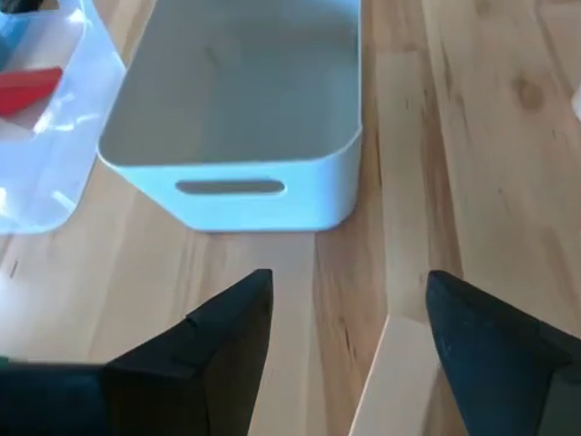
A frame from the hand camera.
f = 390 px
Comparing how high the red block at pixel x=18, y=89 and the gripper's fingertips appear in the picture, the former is higher.
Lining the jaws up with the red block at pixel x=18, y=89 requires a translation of 27.7 centimeters to the left and 4.8 centimeters up.
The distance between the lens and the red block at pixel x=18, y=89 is 34.1 centimeters.
